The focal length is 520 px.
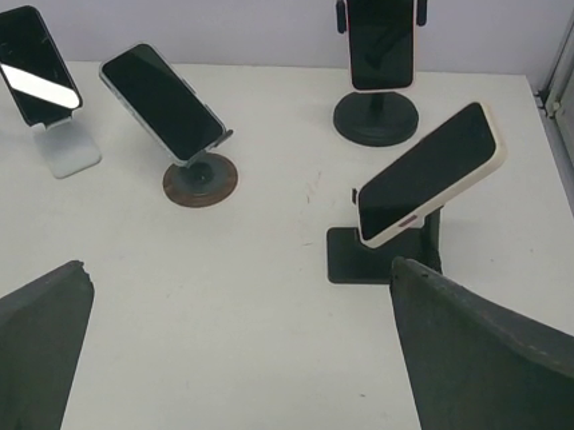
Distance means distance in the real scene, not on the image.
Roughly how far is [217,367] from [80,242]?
9.05 inches

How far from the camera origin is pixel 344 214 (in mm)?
605

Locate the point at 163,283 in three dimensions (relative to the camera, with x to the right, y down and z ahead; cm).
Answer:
(-13.0, 7.3, 54.3)

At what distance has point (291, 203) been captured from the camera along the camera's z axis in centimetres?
61.8

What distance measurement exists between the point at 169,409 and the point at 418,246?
0.295 m

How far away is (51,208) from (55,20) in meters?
0.365

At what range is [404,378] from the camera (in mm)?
471

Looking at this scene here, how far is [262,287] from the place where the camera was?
1.764ft

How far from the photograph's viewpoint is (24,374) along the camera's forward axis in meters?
0.102

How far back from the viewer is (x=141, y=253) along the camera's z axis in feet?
1.875

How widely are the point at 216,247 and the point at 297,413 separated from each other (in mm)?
202

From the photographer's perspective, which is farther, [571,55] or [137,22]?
[137,22]

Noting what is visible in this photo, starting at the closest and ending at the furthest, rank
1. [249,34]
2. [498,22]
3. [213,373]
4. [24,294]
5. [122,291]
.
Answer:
[24,294] → [213,373] → [122,291] → [498,22] → [249,34]

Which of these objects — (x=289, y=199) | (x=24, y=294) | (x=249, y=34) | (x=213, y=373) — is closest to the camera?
(x=24, y=294)

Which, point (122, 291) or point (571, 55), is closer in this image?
point (122, 291)

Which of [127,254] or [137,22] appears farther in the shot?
[137,22]

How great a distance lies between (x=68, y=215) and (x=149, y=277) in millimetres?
148

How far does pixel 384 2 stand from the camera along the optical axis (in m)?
0.552

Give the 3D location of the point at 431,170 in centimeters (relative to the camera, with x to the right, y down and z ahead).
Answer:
(12.2, -3.8, 45.4)

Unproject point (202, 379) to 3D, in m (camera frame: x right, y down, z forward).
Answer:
(-0.077, 0.150, 0.470)

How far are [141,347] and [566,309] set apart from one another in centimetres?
40.7

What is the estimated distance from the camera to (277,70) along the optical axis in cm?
81.4

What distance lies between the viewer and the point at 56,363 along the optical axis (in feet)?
0.394
